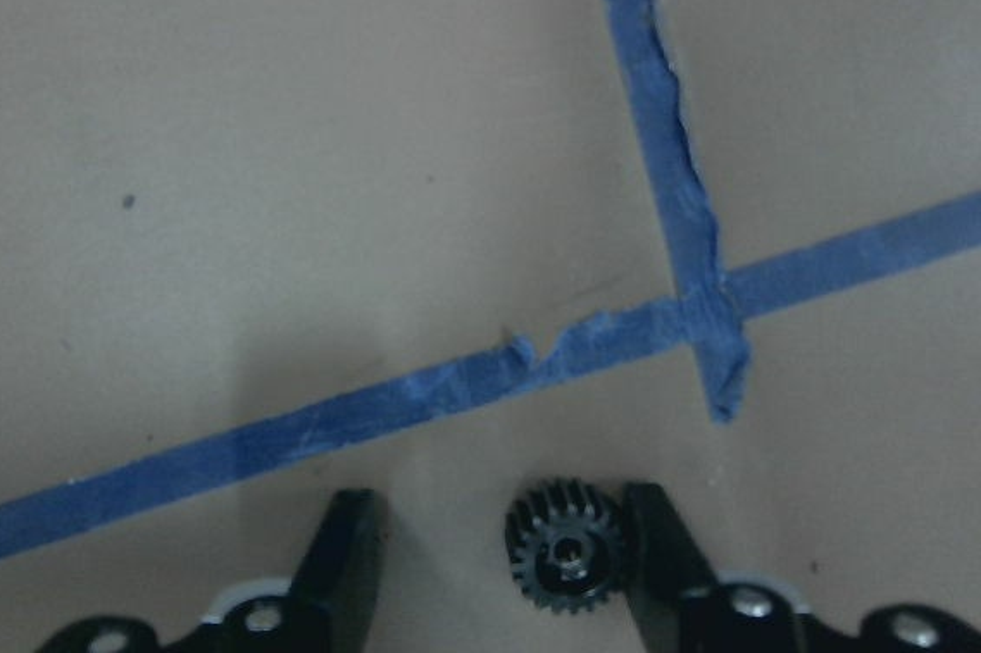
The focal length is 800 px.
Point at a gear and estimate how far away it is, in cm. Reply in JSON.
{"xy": [564, 536], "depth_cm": 14.5}
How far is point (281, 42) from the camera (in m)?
0.135
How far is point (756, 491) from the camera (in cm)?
15.2
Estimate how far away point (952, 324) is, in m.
0.148
